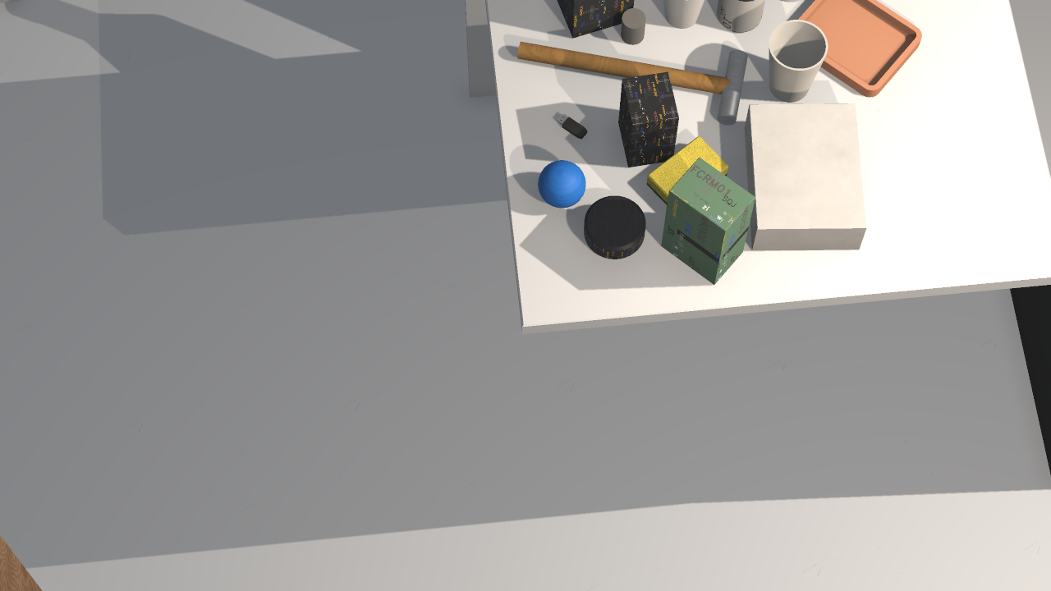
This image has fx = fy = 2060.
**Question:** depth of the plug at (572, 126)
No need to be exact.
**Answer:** It's 2.9 m away.

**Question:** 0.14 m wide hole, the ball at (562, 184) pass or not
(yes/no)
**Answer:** Yes.

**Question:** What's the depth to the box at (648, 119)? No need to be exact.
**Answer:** Close to 2.8 m.

